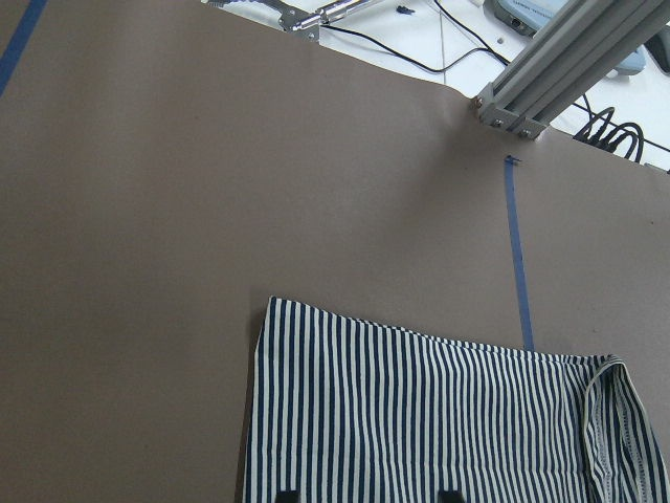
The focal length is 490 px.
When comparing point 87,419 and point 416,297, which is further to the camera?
point 416,297

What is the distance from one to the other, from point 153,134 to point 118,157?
30 millimetres

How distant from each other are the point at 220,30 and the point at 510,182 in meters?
0.283

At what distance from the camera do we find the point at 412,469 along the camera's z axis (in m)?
0.304

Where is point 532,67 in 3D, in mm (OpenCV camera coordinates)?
(164, -155, 404)

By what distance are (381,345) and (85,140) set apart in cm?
23.4

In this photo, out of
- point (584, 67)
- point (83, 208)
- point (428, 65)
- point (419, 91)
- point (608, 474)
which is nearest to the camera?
point (83, 208)

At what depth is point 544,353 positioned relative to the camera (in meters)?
0.381

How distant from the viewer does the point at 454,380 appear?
0.336 m

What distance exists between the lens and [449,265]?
0.380m

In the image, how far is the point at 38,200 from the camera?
0.938 ft

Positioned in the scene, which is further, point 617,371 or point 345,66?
point 345,66

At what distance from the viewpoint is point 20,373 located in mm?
248

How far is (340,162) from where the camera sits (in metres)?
0.383

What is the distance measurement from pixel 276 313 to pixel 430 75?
455 millimetres

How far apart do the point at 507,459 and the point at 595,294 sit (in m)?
0.180

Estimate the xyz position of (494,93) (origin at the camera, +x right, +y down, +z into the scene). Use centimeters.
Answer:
(14.6, -14.8, 44.8)

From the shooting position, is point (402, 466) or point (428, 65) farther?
point (428, 65)

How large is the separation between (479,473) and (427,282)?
0.134 m

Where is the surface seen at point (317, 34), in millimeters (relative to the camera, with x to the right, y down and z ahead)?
(-20, -253, 560)

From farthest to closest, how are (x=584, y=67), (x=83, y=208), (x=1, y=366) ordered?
(x=584, y=67) → (x=83, y=208) → (x=1, y=366)

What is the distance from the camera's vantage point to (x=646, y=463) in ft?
1.212

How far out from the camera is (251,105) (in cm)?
37.3
